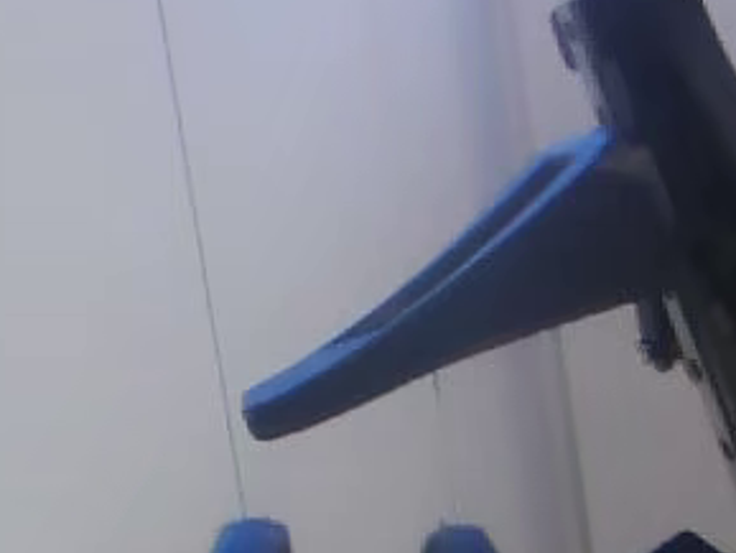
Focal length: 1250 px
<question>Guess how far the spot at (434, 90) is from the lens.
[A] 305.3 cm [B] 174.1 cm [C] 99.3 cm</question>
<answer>[B] 174.1 cm</answer>
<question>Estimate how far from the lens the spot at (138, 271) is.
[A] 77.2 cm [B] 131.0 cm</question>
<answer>[B] 131.0 cm</answer>
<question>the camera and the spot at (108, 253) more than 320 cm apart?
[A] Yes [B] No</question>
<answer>[B] No</answer>
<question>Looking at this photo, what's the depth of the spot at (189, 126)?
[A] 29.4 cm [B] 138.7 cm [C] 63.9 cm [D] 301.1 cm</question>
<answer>[B] 138.7 cm</answer>
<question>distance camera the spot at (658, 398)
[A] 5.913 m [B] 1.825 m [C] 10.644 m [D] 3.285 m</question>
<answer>[B] 1.825 m</answer>
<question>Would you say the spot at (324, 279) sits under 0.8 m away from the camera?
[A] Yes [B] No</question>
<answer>[B] No</answer>
